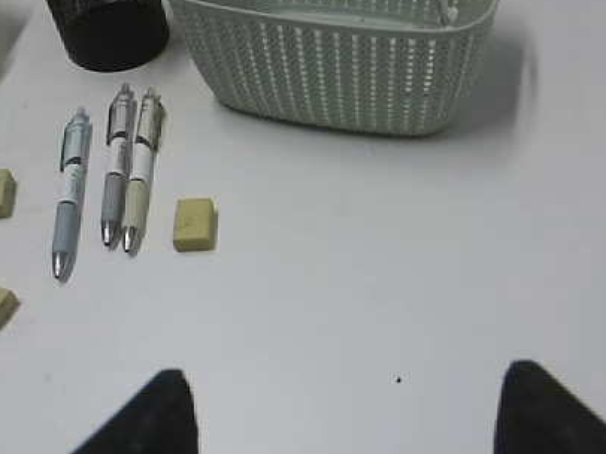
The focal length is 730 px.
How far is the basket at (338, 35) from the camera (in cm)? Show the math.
Real size ≈ 18.0 cm
Edges: (184, 38), (485, 38)
Apparent size = 485 − 184 = 301 px
Depth = focal length × real size / apparent size = 730 × 18.0 / 301 = 43.7 cm
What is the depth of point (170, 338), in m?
0.385
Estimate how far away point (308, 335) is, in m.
0.383
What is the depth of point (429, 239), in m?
0.420
